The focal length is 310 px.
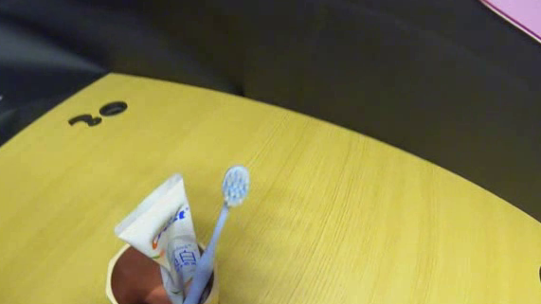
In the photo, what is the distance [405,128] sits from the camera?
450mm

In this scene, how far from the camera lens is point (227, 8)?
39.3 cm

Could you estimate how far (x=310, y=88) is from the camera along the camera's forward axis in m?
0.471

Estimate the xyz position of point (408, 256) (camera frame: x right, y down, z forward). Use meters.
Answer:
(0.172, 0.124, 0.317)

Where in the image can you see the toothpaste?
(159, 227)

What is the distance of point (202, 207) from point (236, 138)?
15.4 cm

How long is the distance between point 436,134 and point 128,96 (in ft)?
1.840

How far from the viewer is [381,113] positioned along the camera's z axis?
0.451 metres

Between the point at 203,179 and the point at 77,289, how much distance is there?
21.5cm

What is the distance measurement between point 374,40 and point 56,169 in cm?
49.1

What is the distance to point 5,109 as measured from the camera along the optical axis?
588mm

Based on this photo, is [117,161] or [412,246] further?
[117,161]

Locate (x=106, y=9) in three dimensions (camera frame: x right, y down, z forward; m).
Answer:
(-0.257, -0.308, 0.437)

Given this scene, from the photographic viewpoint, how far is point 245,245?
0.306 m

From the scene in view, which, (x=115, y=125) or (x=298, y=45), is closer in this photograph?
(x=298, y=45)

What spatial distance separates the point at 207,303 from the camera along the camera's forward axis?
6.20 inches

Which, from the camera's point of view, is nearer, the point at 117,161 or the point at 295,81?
the point at 117,161

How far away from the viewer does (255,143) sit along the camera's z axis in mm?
452
